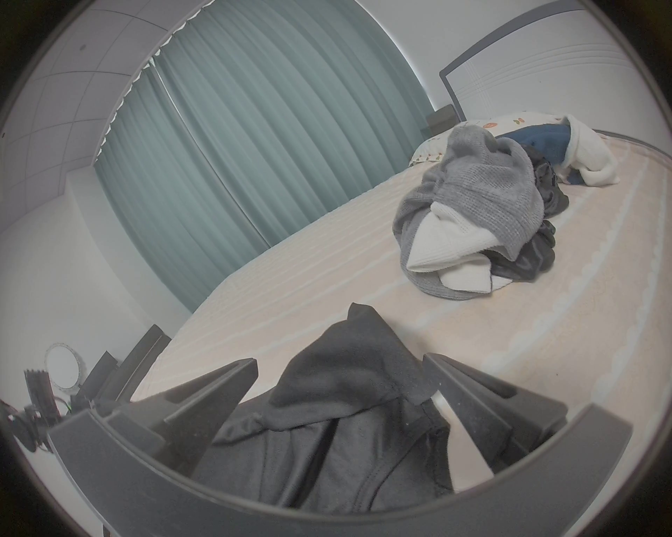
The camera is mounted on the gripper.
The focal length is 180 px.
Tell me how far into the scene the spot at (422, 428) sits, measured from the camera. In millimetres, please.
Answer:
87 millimetres
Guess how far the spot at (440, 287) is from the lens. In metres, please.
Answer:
0.178 metres
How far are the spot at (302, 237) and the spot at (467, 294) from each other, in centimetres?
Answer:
77.0 centimetres
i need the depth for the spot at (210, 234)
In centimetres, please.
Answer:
151.7 centimetres
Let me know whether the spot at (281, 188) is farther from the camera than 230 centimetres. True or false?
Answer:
False
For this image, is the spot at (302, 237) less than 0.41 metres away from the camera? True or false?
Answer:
False
